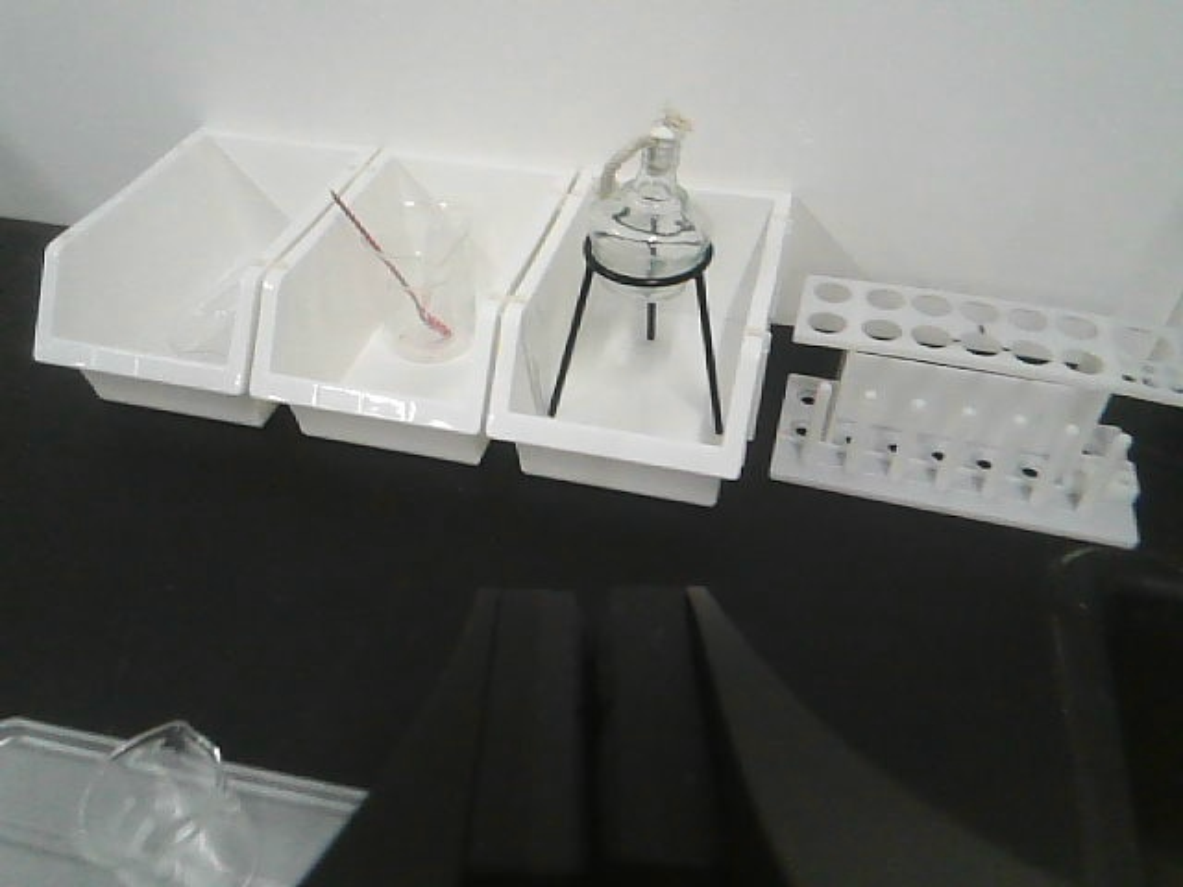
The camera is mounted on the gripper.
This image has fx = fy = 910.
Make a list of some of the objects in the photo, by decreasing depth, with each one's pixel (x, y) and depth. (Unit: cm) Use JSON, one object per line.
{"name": "clear glass beaker", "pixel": [202, 331], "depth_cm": 70.9}
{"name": "white plastic bin", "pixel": [152, 296], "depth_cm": 68.1}
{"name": "clear glass beaker", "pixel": [429, 294], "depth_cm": 67.1}
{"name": "white plastic bin", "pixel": [634, 413], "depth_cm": 64.7}
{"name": "white plastic bin", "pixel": [324, 350], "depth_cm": 63.2}
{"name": "white test tube rack", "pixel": [980, 409], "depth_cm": 56.2}

